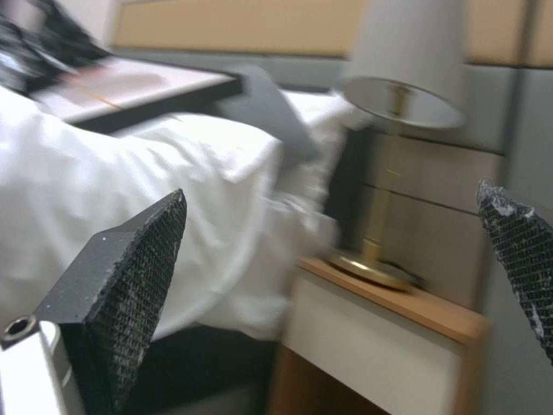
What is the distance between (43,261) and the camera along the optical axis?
1.481 feet

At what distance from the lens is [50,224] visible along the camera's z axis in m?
0.455

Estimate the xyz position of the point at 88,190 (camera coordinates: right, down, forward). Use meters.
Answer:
(-0.251, -0.018, 0.490)

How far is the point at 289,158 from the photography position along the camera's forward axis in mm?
880

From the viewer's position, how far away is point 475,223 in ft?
3.144

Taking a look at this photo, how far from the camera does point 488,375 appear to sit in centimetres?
91.6

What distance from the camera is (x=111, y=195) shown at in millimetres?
509

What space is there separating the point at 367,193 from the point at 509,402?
0.571 meters

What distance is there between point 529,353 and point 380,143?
58.9 cm

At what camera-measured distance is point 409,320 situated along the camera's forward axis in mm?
686

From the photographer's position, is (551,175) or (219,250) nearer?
(219,250)

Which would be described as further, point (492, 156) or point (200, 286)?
point (492, 156)

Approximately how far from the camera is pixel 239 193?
0.630 m

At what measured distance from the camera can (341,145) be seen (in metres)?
1.076

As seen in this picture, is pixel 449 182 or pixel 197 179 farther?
pixel 449 182

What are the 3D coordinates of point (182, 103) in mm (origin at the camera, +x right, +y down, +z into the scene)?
(-185, -154, 704)

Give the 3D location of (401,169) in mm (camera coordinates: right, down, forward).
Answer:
(397, -90, 1088)

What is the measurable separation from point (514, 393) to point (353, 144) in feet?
2.196

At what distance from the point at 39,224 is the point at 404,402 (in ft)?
2.149

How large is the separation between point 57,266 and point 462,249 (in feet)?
3.141

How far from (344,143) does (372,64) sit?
9.27 inches
